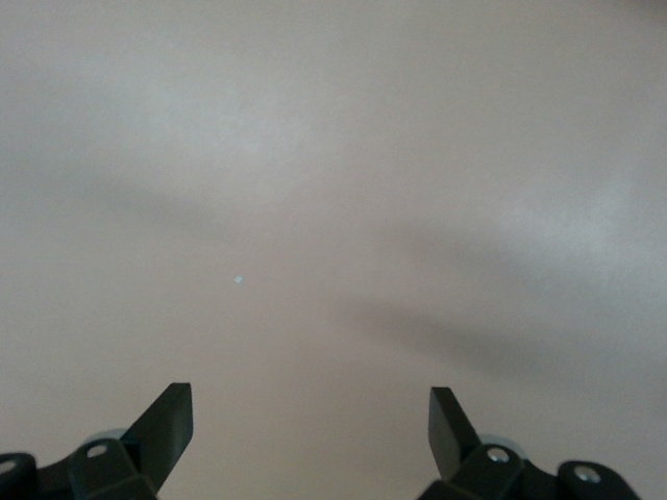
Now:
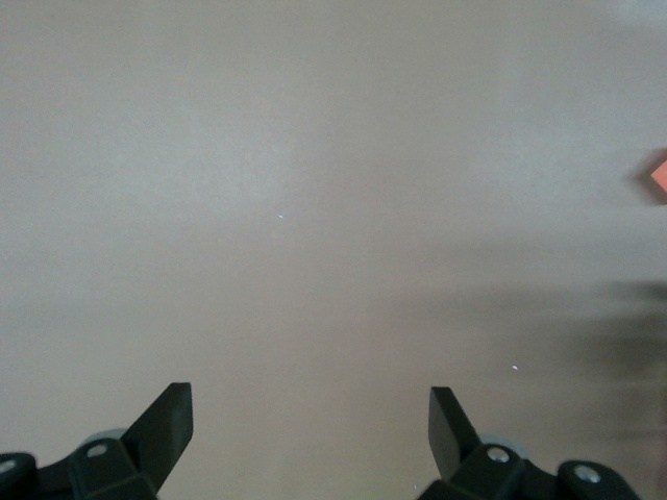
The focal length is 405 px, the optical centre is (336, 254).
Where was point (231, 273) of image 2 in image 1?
[152, 325]
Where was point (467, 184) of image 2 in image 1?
[502, 326]
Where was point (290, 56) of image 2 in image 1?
[329, 66]
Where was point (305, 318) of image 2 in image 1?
[230, 414]
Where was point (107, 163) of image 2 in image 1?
[27, 118]
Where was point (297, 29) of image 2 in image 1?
[353, 31]
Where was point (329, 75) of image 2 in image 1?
[374, 113]
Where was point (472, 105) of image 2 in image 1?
[551, 226]
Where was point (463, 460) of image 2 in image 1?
on the gripper
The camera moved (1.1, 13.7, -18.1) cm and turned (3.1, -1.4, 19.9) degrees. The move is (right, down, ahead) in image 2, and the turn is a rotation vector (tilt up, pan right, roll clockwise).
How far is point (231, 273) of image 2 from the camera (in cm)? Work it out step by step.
Same point in image 1: (152, 325)
Lens distortion: small
Without the rotation = (152, 325) rotated by (-3.1, 1.4, -19.9) degrees = (200, 404)
Shift in y = 404 − 273 = 131 px
Pixels from centre = 404 − 254 = 150 px
Depth = (focal length × move down − pixels from centre × move ahead) / shift = (405 × 13.7 − 150 × (-18.1)) / 131 = (5548.5 − (-2715)) / 131 = 8263.5 / 131 = 63.1 cm
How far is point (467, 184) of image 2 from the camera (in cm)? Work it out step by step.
Same point in image 1: (502, 326)
Lens distortion: small
Without the rotation = (502, 326) rotated by (-3.1, 1.4, -19.9) degrees = (533, 285)
Shift in y = 285 − 184 = 101 px
Pixels from centre = 285 − 254 = 31 px
Depth = (focal length × move down − pixels from centre × move ahead) / shift = (405 × 13.7 − 31 × (-18.1)) / 101 = (5548.5 − (-561.1)) / 101 = 6109.6 / 101 = 60.5 cm
